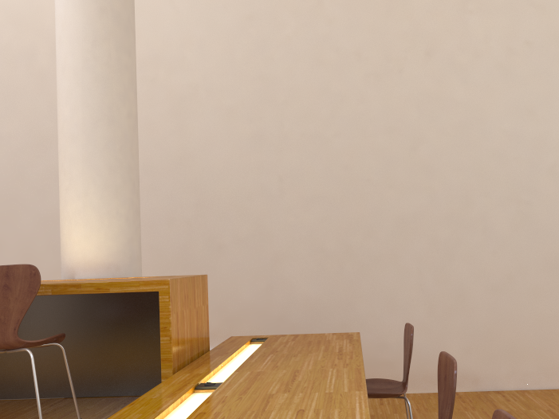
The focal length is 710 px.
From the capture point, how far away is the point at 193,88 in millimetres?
5586

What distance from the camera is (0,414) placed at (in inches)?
132

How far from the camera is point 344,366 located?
2820 mm

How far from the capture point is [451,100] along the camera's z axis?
5.38 m

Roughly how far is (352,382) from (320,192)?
10.1 ft

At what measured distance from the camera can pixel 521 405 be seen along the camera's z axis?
4.64m

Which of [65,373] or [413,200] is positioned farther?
[413,200]

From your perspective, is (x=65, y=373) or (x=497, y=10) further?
(x=497, y=10)

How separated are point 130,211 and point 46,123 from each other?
2.16 metres

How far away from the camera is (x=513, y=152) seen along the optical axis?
5304mm

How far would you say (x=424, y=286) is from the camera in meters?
5.30

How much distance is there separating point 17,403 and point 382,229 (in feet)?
9.39

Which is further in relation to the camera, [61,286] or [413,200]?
[413,200]

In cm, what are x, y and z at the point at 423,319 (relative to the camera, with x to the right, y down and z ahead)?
(110, 83, 529)

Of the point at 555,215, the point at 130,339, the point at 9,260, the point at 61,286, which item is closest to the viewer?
the point at 61,286

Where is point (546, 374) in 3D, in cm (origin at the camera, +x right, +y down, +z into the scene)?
(200, 124, 517)

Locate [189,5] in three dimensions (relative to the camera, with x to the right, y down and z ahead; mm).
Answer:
(-699, -1590, 5633)

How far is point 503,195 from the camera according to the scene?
17.4ft

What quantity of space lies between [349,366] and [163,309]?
79 centimetres

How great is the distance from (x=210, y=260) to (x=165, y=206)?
55cm

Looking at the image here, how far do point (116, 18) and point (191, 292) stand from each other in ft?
5.33

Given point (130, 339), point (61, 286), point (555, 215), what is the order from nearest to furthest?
1. point (61, 286)
2. point (130, 339)
3. point (555, 215)

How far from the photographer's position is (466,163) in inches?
210
